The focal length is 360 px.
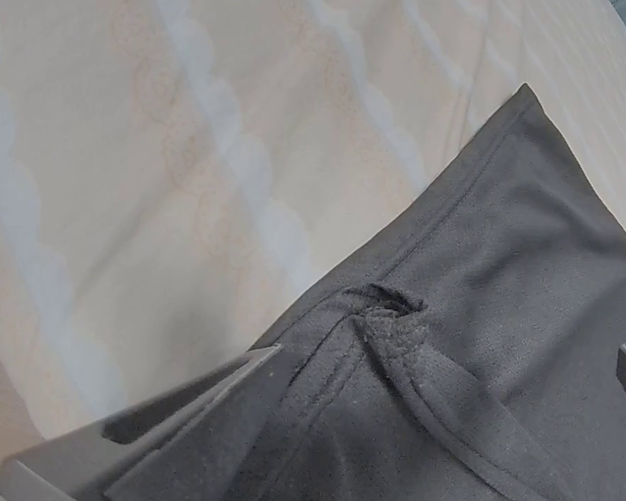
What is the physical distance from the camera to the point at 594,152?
27.2 centimetres

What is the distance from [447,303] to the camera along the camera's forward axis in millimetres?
148

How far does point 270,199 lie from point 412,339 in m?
0.07

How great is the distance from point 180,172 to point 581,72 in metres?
0.46

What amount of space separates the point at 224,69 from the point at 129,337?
0.337ft

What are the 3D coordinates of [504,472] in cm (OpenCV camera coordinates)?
(7.4, 10.3, 13.5)

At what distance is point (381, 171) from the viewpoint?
161 mm

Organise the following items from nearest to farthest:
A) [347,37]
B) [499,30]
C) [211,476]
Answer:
1. [211,476]
2. [347,37]
3. [499,30]

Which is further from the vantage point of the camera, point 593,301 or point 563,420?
point 593,301

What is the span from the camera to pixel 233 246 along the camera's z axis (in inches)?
5.06

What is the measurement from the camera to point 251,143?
0.455 feet

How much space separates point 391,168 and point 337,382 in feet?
0.32

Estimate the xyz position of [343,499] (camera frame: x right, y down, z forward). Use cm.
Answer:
(0.4, 8.6, 11.7)

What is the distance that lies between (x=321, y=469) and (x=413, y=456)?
3.6 centimetres

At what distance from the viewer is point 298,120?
149mm

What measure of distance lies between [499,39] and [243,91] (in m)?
0.24

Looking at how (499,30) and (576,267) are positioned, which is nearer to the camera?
(576,267)

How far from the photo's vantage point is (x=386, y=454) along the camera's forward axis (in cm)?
12.5

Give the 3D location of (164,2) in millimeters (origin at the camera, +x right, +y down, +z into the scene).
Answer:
(-70, -97, 133)

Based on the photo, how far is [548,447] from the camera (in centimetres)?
15.0

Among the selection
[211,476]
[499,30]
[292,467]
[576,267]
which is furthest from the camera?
[499,30]

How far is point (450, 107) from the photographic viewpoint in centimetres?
19.2

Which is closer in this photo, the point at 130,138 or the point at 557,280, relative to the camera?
the point at 130,138
